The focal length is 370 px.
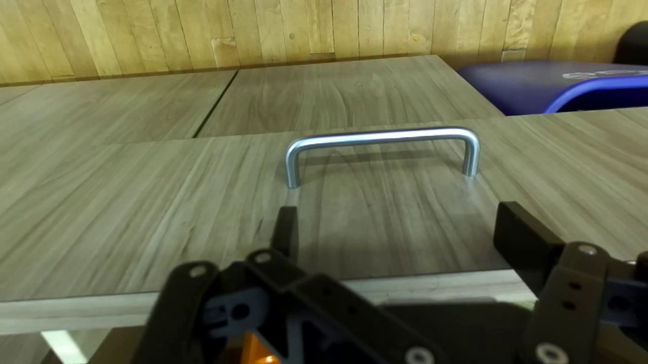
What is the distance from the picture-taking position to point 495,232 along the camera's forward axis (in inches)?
6.32

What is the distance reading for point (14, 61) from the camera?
88.0 centimetres

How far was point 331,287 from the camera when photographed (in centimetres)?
9.2

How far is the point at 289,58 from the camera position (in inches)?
35.03

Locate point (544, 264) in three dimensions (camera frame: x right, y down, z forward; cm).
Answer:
(7.3, 2.9, 12.5)

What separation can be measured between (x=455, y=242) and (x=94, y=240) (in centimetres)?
17.6

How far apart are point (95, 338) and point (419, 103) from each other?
0.50 meters

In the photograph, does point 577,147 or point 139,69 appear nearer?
point 577,147

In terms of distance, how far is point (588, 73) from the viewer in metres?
0.60

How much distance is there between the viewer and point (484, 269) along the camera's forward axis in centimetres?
15.2

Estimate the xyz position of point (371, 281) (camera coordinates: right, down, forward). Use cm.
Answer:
(1.8, 4.3, 15.2)

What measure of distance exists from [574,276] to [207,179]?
19.7cm

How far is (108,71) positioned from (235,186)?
2.833ft

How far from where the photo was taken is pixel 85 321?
0.528 ft

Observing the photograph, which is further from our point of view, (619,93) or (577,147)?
(619,93)

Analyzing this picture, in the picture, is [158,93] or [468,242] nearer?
[468,242]

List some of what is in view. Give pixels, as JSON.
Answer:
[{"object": "metal drawer handle", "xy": [381, 136]}]

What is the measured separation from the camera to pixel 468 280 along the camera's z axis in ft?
0.50
